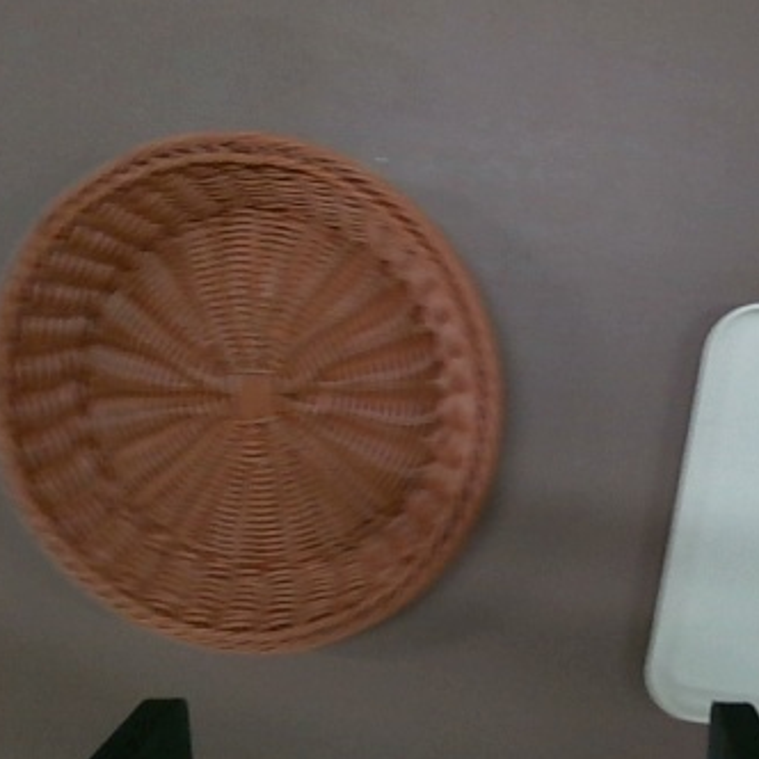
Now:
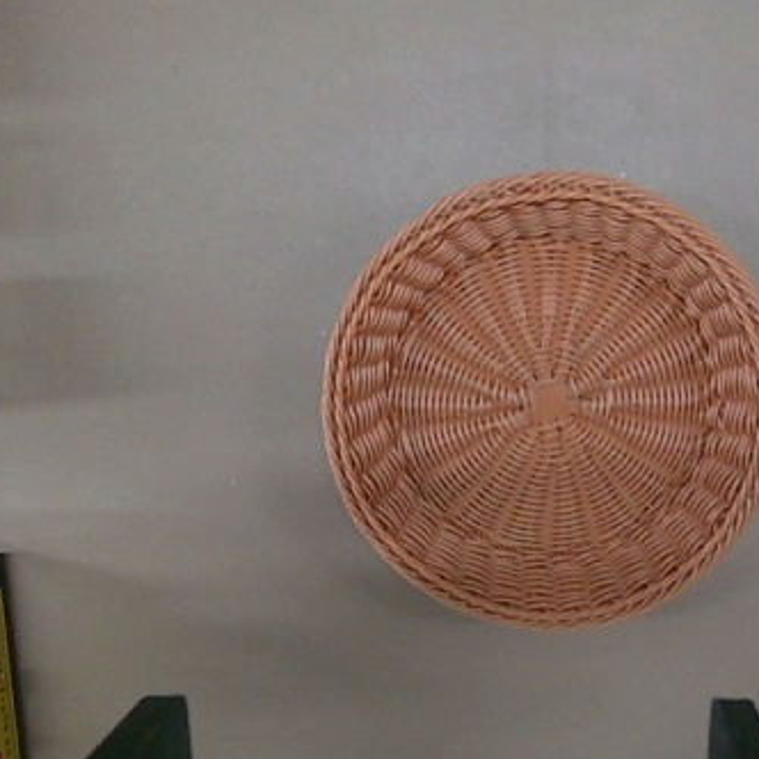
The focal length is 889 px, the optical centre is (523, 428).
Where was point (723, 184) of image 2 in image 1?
[490, 189]
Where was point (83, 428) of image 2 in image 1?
out of view
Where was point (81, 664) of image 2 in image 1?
out of view
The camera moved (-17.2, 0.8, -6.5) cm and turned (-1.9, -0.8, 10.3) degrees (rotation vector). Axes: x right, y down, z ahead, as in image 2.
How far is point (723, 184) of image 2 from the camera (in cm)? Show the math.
Match in image 1: (490, 189)
Lens distortion: small
Corrected for the turn = (490, 189) rotated by (1.9, 0.8, -10.3) degrees = (457, 166)
Shift in x = 457 - 723 = -266 px
Pixels from centre = 457 - 523 = -66 px
Depth = (focal length · move right - pixels from centre · move ahead) / shift = (889 · (-17.2) - (-66) · (-6.5)) / (-266) = (-15290.8 - 429) / (-266) = -15719.8 / (-266) = 59.1 cm
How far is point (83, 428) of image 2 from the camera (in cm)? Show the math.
Match in image 1: out of view, so can't triangulate
Depth ≈ 62.1 cm
